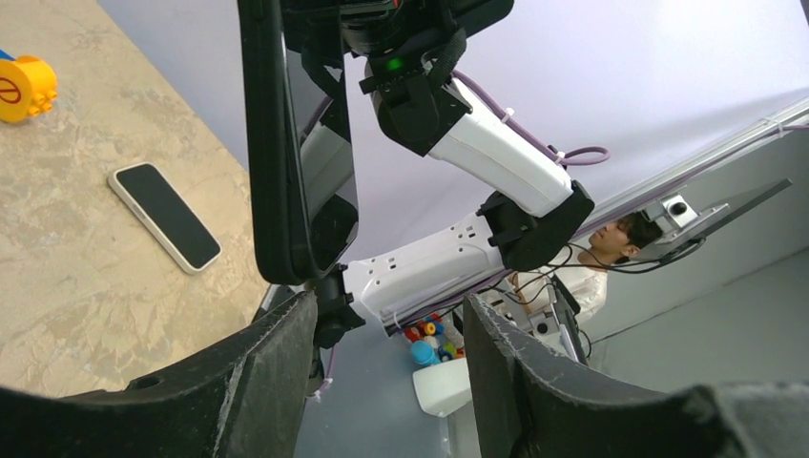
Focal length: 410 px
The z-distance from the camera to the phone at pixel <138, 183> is 0.496 metres.
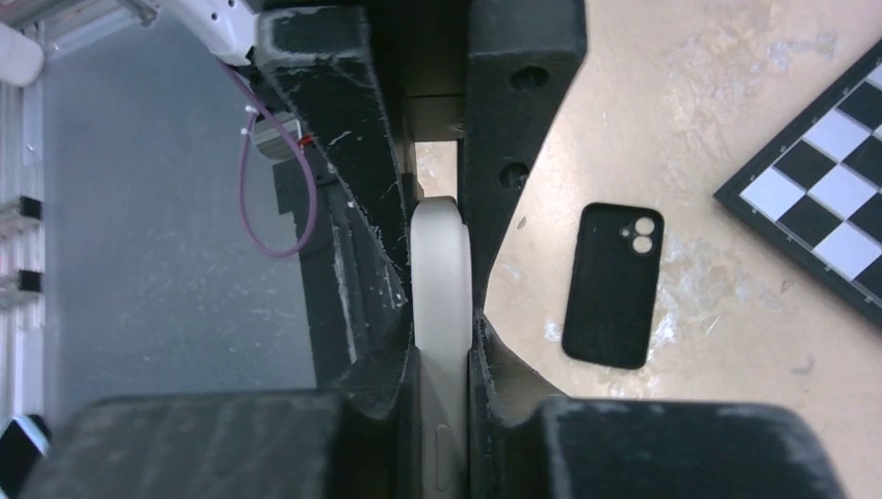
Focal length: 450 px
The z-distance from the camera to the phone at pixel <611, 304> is 0.418 metres.
